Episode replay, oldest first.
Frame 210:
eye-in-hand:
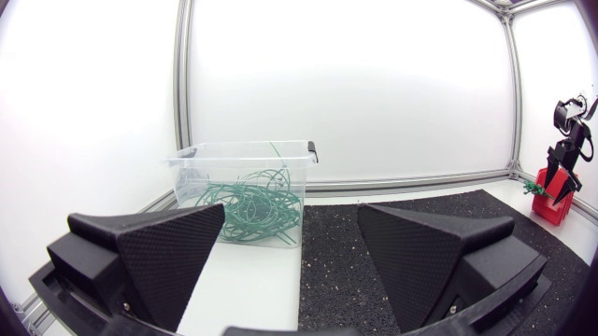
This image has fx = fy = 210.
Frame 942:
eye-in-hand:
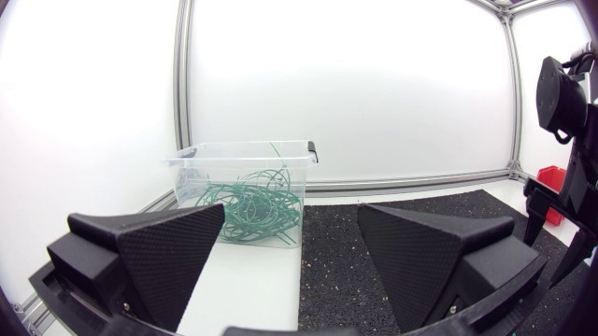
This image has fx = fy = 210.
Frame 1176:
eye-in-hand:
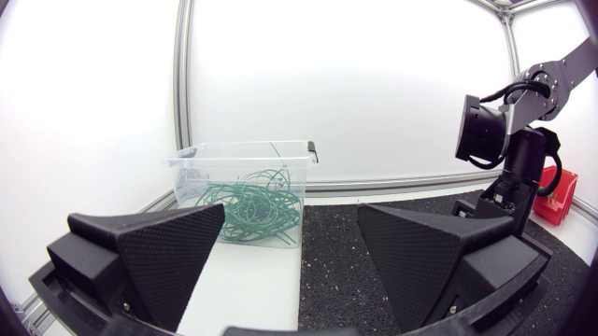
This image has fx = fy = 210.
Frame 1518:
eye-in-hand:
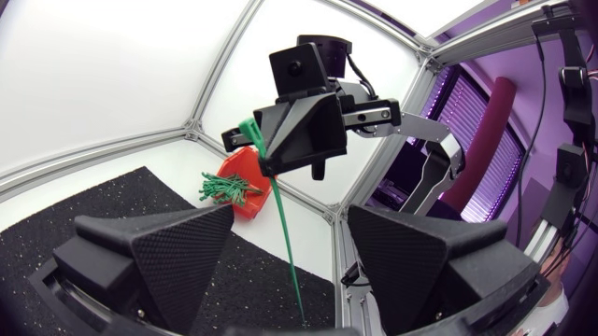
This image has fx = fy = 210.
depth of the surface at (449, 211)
Close to 33.3 inches.
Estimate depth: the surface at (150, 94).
Roughly 20.7 inches from the viewpoint.
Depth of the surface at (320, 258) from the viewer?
It's roughly 21.8 inches from the lens.
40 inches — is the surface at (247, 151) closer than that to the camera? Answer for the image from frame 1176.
Yes.
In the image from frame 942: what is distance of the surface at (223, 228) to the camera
It's about 14.3 inches away.
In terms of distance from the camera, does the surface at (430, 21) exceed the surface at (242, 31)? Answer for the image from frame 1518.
No.
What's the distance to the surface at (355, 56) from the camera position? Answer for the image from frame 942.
I'd estimate 21.9 inches.
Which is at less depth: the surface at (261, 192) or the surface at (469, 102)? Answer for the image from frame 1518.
The surface at (261, 192), I think.
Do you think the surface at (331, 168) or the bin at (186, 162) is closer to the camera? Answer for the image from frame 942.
That would be the bin at (186, 162).
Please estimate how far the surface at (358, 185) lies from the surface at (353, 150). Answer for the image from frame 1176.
Best guess: 4.1 inches.
